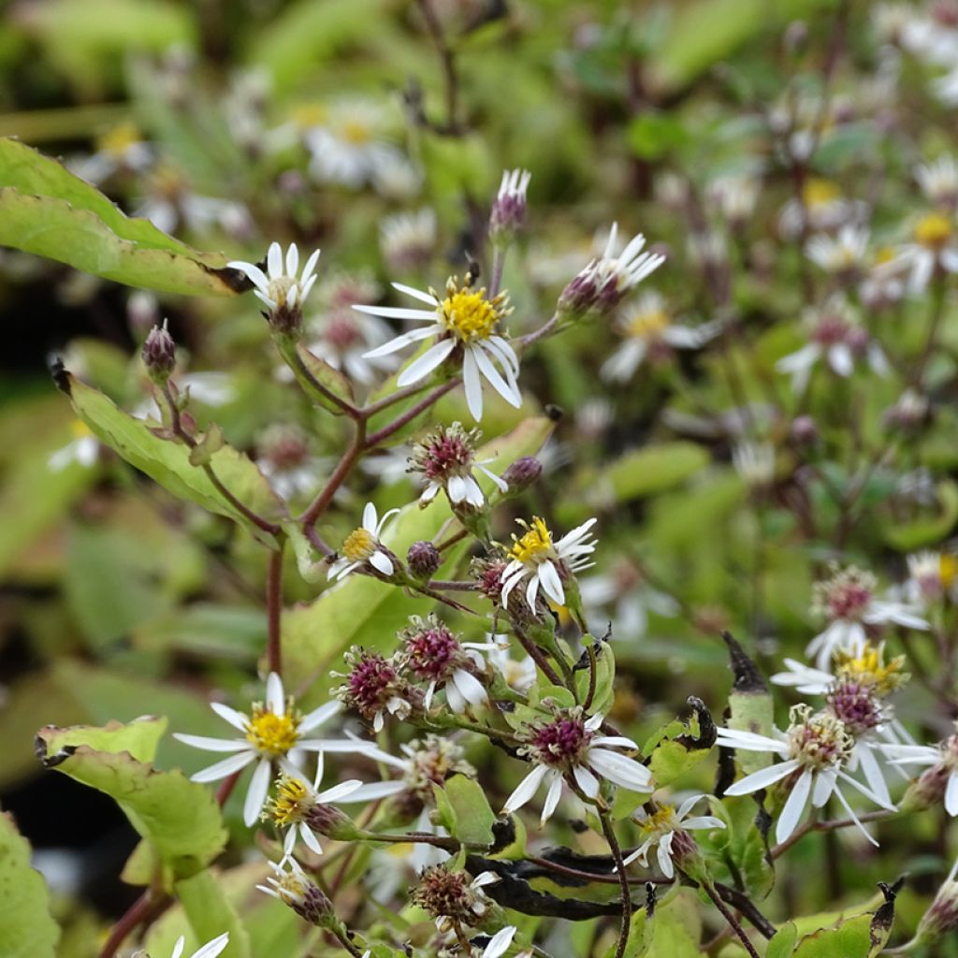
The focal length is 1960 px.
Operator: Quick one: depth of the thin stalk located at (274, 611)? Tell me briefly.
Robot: 10.1 in from the camera.
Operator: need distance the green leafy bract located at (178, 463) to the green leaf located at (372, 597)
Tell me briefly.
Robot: Approximately 1.4 in.
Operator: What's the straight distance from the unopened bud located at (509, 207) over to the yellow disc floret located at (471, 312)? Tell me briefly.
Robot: approx 1.2 in
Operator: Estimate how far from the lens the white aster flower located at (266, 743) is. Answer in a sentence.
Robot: It's 10.0 in away.
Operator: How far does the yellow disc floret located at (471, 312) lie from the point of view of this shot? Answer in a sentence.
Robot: It's roughly 9.8 in from the lens.
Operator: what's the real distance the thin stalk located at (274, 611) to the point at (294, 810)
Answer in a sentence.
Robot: They're about 1.3 in apart.
